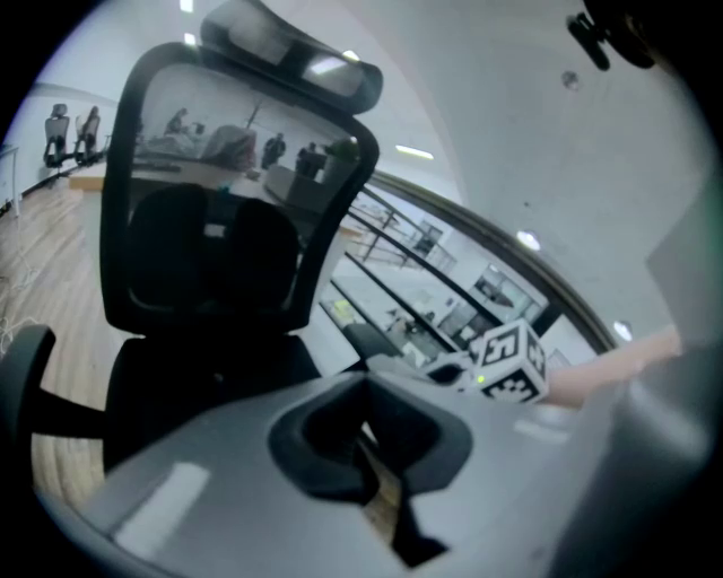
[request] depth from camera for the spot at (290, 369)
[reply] Approximately 375 mm.
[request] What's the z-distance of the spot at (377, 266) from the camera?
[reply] Approximately 3020 mm.
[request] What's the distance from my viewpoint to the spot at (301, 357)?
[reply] Approximately 418 mm.
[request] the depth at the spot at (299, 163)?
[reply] Approximately 263 mm.
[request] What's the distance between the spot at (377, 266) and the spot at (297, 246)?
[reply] Approximately 2741 mm.
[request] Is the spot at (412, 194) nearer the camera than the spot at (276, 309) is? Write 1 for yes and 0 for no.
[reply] 0
